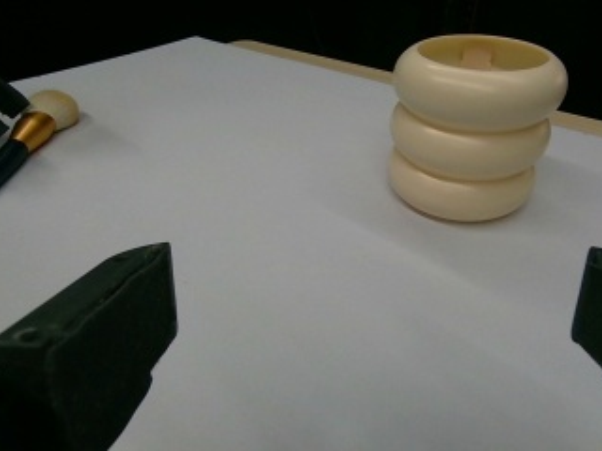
| the cream holder near (x=480, y=83) depth from viewpoint (centimetres) | 22.0 |
| the cream holder near (x=480, y=83) breadth (centimetres) | 9.5 |
| the cream holder near (x=480, y=83) distance from the makeup brush near (x=51, y=115) (centimetres) | 38.4 |
| depth at the makeup brush (centimetres) | 38.5 |
